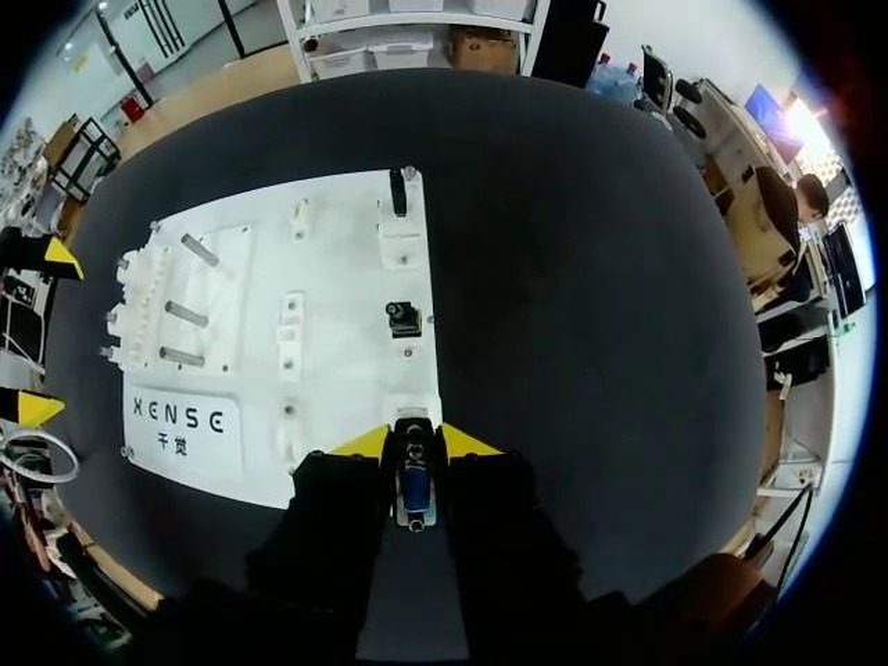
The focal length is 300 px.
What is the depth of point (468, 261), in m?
0.199
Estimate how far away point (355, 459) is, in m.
0.079
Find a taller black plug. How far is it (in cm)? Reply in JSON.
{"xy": [398, 190], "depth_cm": 16.1}
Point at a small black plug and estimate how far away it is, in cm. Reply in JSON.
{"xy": [401, 319], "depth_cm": 16.0}
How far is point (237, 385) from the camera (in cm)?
17.0
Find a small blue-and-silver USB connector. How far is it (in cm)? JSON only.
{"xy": [415, 486], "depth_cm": 9.2}
